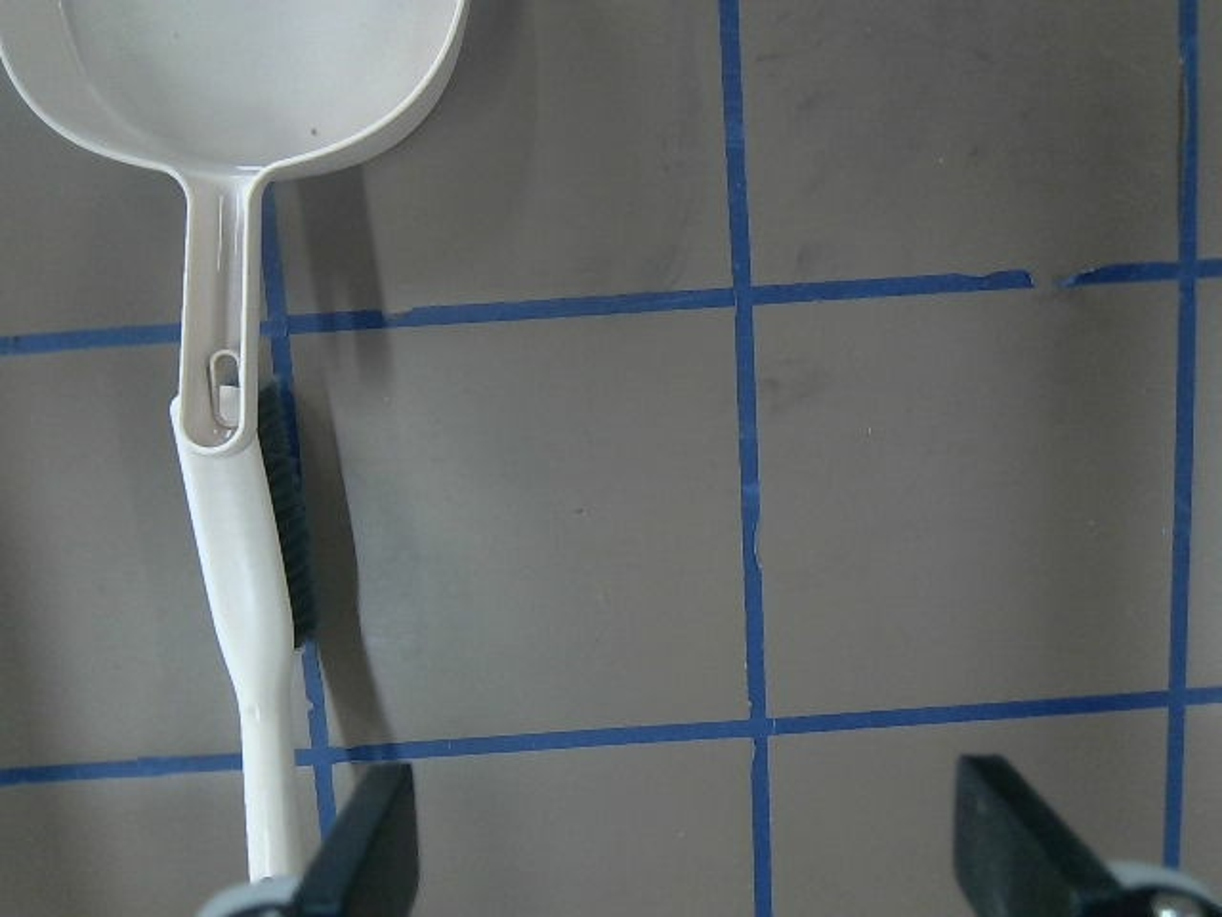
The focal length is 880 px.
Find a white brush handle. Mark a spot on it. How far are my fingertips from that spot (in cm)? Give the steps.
Where the fingertips would meet: at (682, 784), depth ≈ 16.0 cm
White brush handle: at (226, 486), depth ≈ 41.9 cm
Forward = object depth − fingertip depth = 41.9 − 16.0 = 25.9 cm
Right of the fingertips ≈ -19.9 cm
Down from the fingertips ≈ -4.4 cm
Distance = √(forward² + right² + down²) = √(25.9² + (-19.9)² + (-4.4)²) = 33.0 cm
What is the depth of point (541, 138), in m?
0.451
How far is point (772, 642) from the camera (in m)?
0.488
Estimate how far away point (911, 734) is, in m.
0.496
